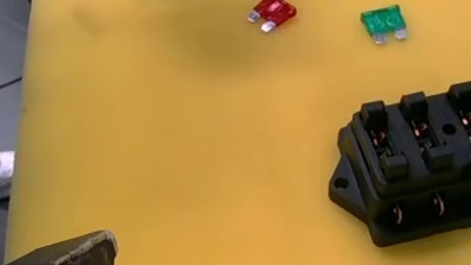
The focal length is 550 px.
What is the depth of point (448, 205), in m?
0.191
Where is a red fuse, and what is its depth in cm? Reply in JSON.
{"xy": [273, 10], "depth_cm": 26.7}
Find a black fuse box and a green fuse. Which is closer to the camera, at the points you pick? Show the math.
Black fuse box: pixel (456, 158), depth ≈ 18.1 cm
Green fuse: pixel (382, 21), depth ≈ 25.4 cm
Comparison: 18.1 < 25.4
Answer: black fuse box
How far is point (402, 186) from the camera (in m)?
0.180
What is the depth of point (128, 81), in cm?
25.5
